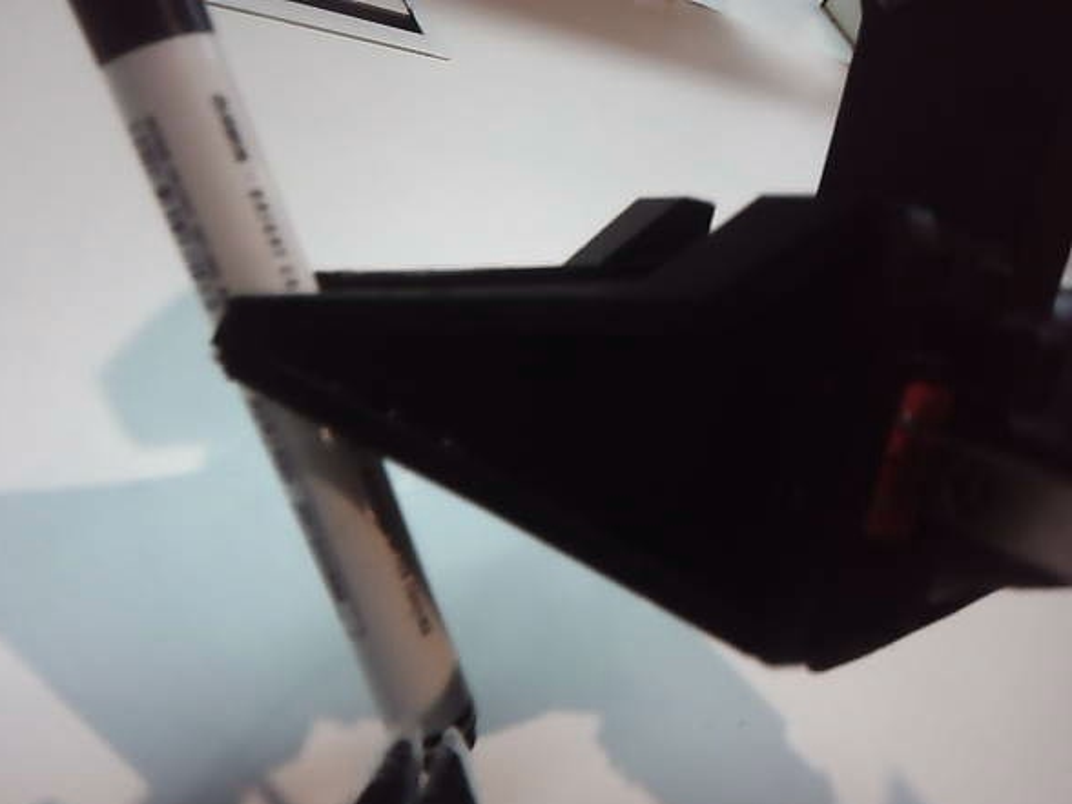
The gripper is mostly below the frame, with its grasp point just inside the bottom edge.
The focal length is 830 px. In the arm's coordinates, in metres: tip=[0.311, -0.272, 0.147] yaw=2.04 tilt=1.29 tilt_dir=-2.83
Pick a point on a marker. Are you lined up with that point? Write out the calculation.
Marker: pixel (154, 46)
Going straight down, the gripper lands: below the image
Gap right in the image ≈ -0.056 m
Gap up in the image ≈ 0.058 m
Image right, in the arm's axes = (cos(yaw), sin(yaw)) = (cos(2.04), sin(2.04)) = (-0.452, 0.892)
Image up, in the arm's axes = (-sin(yaw), cos(yaw)) = (-0.892, -0.452)
Move = gap right × image right + gap up × image up = -0.056 × (-0.452, 0.892) + 0.058 × (-0.892, -0.452) = (-0.026, -0.076) m
New position = tip + move = (0.311, -0.272) + (-0.026, -0.076) = (0.285, -0.348) m
Distance to move = √((-0.026)² + (-0.076)²) = 0.080 m
Lined up (within 0.02 m)? 0.080 ≥ 0.02, so no
